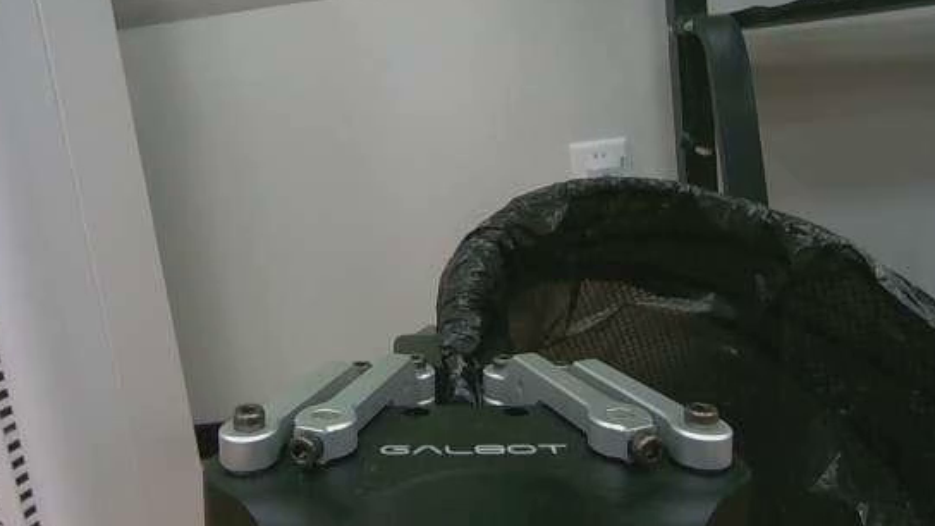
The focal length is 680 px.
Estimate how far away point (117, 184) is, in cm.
69.0
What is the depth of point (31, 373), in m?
0.520
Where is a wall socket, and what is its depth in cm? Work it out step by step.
Location: (604, 157)
Edges: (572, 160), (628, 155)
Span in pixels = √((628 − 572)² + (160 − 155)²) = 56 px
Physical span ≈ 8.3 cm
Depth = focal length × physical span ÷ span in pixels = 680 × 8.3 ÷ 56 = 100.8 cm
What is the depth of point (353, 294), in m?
1.050
